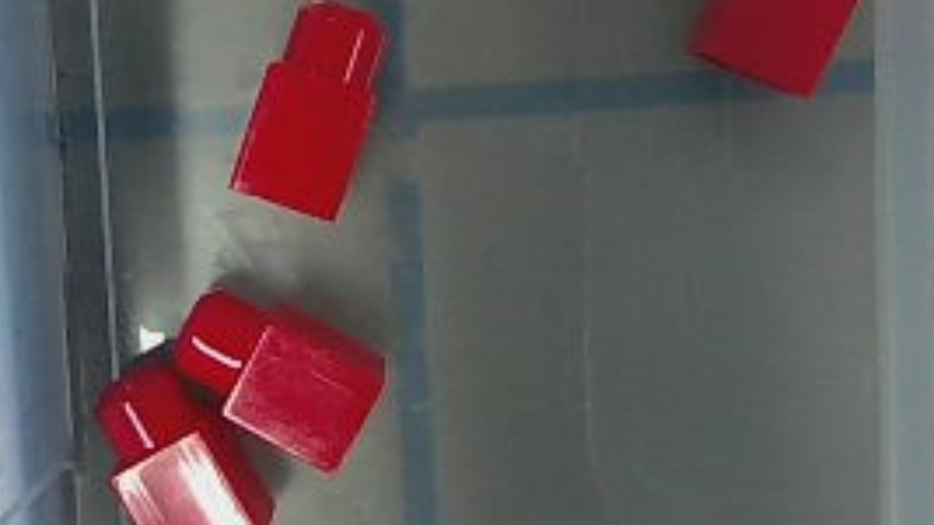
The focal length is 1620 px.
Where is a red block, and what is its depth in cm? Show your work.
Pixel: (299, 386)
Edges: (185, 321), (366, 422)
Size in the image = sqrt((366 - 185)**2 + (422 - 321)**2) = 207 px
Real size ~ 5.7 cm
Distance from the camera = focal length * real size / size in the image = 1620 * 5.7 / 207 = 44.6 cm
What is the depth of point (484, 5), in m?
0.470
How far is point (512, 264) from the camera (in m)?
0.478
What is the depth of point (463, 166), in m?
0.475
